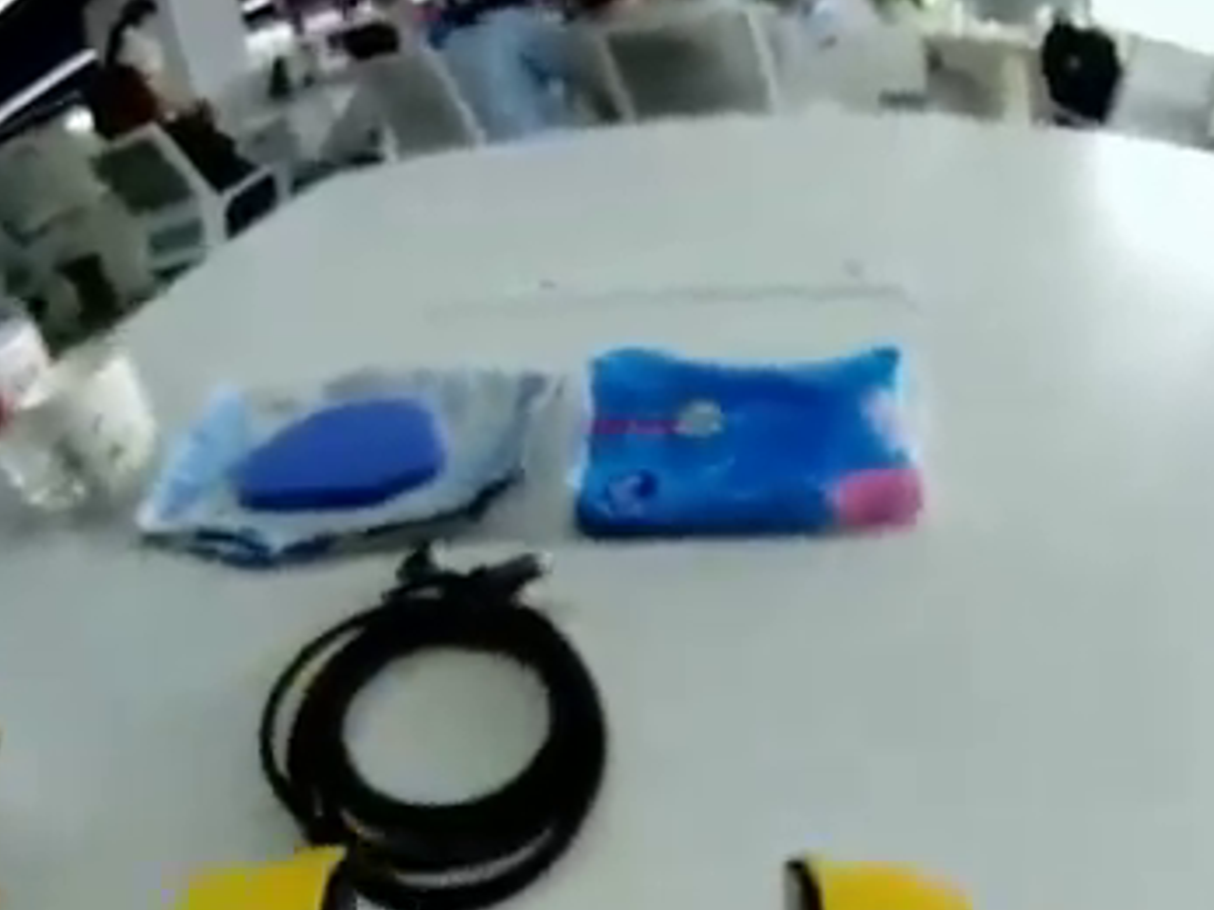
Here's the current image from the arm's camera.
How long is the blue tissue pack at pixel (701,446) please? I need it in inches.
Around 4.9 in

Report the depth value at the blue tissue pack at pixel (701,446). I need it in inches.
Around 11.2 in

